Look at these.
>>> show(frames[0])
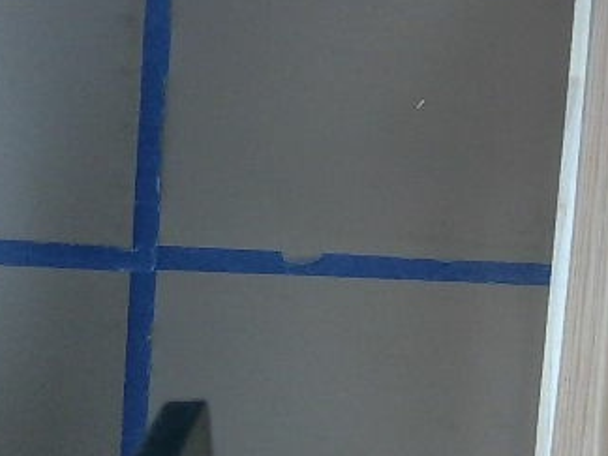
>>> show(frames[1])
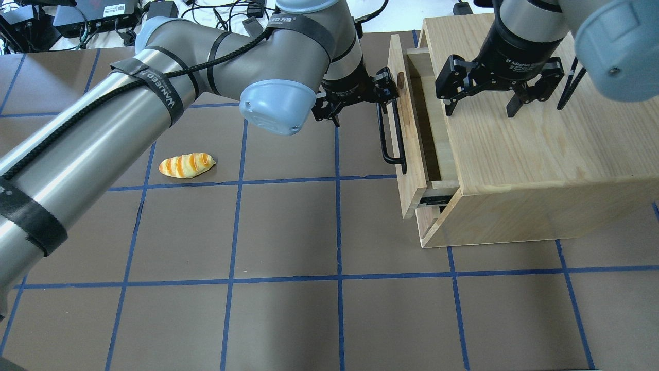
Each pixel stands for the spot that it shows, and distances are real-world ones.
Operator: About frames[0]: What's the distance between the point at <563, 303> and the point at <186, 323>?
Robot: 154 millimeters.
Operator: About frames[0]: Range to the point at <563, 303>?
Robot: 359 millimeters.
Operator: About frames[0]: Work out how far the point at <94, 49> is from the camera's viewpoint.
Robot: 333 millimeters.
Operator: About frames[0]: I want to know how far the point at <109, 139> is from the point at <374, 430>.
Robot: 161 millimeters.
